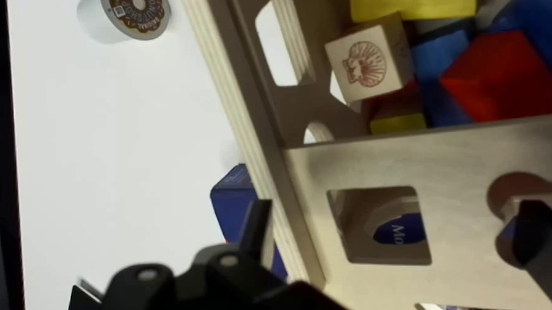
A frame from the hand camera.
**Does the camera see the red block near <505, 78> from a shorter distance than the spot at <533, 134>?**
No.

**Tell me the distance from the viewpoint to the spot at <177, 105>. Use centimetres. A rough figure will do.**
It's 37 centimetres away.

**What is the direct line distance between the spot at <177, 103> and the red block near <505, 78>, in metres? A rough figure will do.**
0.25 metres or so.

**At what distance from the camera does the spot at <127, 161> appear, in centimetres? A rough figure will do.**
Around 43 centimetres.

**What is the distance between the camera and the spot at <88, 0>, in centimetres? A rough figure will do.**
I'd say 31 centimetres.

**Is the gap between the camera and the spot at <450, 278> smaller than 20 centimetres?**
Yes.

